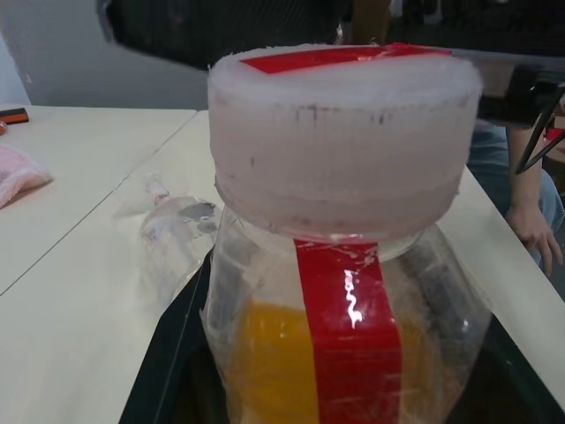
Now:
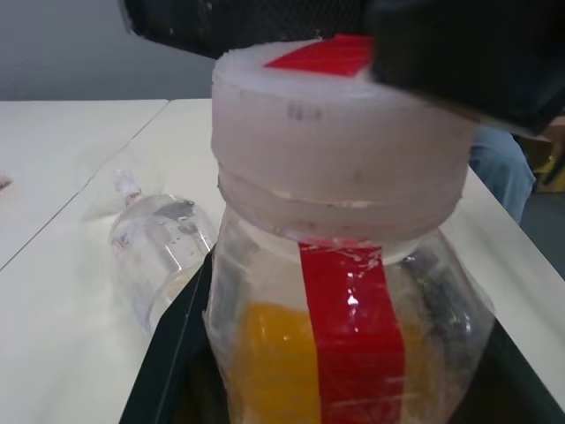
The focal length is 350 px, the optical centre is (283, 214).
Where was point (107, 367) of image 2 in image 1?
[133, 346]
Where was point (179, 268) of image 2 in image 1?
[199, 261]
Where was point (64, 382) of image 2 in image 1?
[96, 357]
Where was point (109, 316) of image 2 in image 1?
[137, 303]
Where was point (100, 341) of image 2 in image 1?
[128, 324]
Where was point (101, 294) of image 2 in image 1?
[130, 283]
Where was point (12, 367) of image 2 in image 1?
[53, 340]
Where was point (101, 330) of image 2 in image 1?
[130, 315]
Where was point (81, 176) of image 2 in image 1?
[115, 177]
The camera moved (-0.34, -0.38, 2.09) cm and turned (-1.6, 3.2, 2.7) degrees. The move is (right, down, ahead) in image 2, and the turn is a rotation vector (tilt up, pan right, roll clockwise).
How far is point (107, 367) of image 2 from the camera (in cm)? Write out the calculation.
Match in image 1: (133, 346)
Lens distortion: small
Without the rotation = (133, 346) rotated by (1.6, -3.2, -2.7) degrees = (117, 346)
Parallax in y = 346 − 367 = -21 px
Pixels from centre = 346 − 214 = 132 px
Depth = (focal length × move down − pixels from centre × move ahead) ÷ parallax = (350 × (-0.38) − 132 × 2.09) ÷ (-21) = (-133 − 275.88) ÷ (-21) = -408.88 ÷ (-21) = 19.5 cm
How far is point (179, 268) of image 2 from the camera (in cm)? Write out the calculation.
Match in image 1: (199, 261)
Lens distortion: small
Without the rotation = (199, 261) rotated by (1.6, -3.2, -2.7) degrees = (180, 256)
Parallax in y = 256 − 268 = -12 px
Pixels from centre = 256 − 214 = 42 px
Depth = (focal length × move down − pixels from centre × move ahead) ÷ parallax = (350 × (-0.38) − 42 × 2.09) ÷ (-12) = (-133 − 87.78) ÷ (-12) = -220.78 ÷ (-12) = 18.4 cm
